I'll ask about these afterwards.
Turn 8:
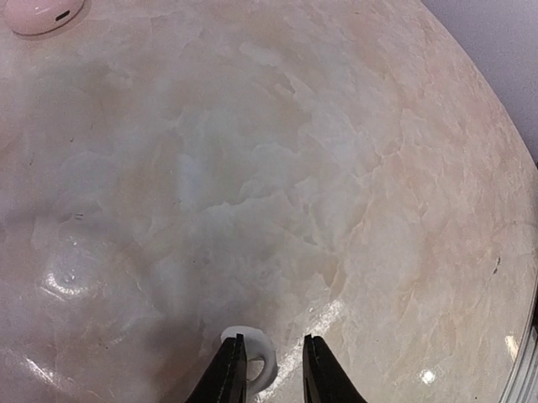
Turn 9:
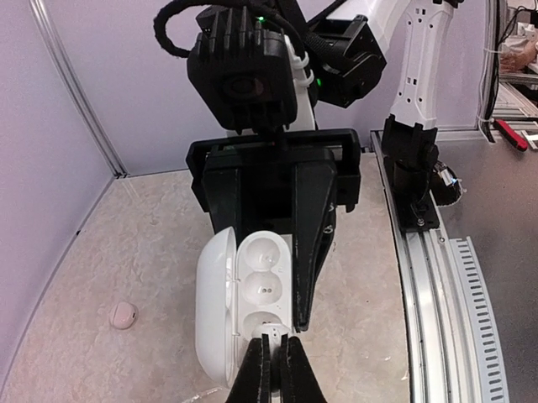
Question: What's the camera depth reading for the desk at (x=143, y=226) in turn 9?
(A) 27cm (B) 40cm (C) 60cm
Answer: (C)

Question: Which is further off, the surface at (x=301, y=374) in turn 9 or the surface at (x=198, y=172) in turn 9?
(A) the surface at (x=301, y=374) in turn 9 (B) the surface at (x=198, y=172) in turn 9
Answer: (B)

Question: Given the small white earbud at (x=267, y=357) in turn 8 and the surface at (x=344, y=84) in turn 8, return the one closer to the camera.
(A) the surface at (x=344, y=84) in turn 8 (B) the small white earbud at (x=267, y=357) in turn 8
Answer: (B)

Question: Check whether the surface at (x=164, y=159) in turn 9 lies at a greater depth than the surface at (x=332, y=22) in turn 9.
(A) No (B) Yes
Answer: (B)

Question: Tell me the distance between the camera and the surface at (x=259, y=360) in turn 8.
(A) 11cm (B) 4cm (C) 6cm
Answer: (A)

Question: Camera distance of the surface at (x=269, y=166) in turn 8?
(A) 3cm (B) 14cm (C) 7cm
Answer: (B)

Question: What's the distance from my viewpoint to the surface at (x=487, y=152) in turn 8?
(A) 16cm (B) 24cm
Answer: (B)

